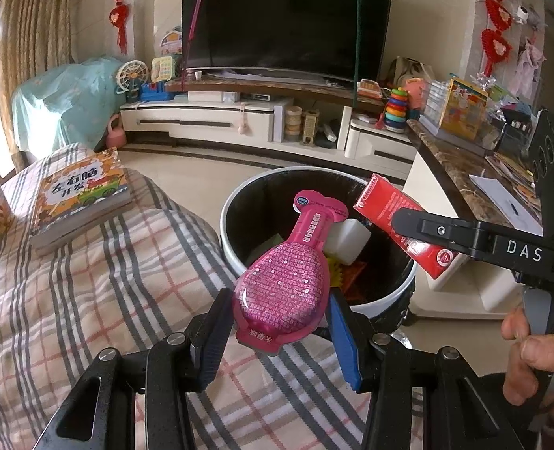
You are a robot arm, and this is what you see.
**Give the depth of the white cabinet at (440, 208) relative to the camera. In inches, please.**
26.4in.

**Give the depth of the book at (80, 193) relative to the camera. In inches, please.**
9.8in.

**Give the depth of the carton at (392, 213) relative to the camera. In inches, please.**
6.3in.

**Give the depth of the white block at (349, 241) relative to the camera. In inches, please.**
10.6in.

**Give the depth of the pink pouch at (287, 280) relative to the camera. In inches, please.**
4.3in.

